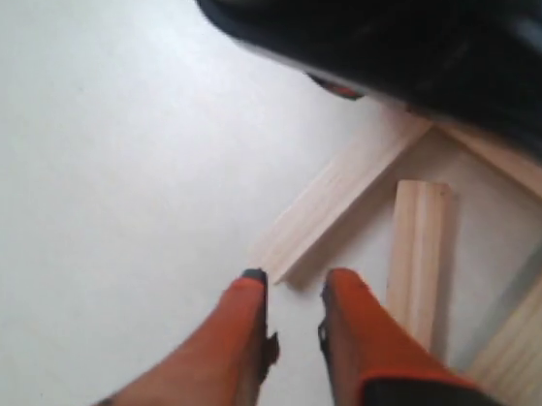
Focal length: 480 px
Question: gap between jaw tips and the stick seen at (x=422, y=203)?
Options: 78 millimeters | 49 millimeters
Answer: 78 millimeters

